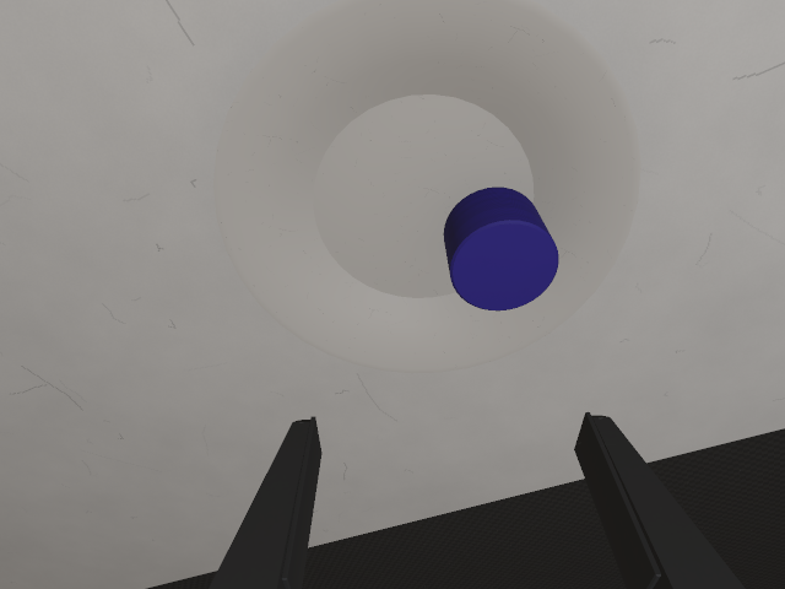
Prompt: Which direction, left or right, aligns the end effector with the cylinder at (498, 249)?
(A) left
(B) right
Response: B

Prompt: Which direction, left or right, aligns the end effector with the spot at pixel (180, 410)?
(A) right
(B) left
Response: B

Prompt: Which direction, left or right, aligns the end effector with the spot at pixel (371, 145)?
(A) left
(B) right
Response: A

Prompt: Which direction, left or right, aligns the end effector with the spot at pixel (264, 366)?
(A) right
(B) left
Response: B

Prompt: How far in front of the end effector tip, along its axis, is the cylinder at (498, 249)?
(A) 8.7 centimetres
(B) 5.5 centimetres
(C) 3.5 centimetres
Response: A

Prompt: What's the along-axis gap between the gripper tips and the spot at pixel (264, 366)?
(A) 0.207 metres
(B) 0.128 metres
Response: B

